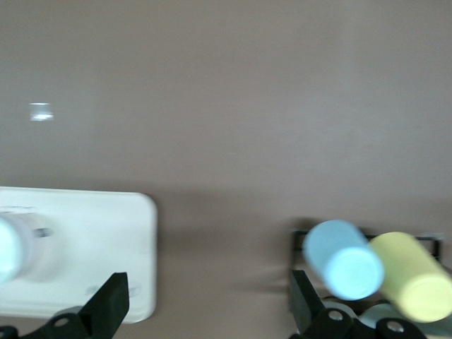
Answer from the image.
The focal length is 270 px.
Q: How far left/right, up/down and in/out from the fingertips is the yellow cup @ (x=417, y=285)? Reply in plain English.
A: It's 8.1 inches to the right, 2.5 inches down and 4.3 inches forward.
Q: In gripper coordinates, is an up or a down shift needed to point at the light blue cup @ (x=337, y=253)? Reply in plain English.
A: To aim directly at the light blue cup @ (x=337, y=253), the end effector must shift, in its own frame, down.
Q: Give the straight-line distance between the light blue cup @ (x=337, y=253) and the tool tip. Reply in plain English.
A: 7.0 inches away.
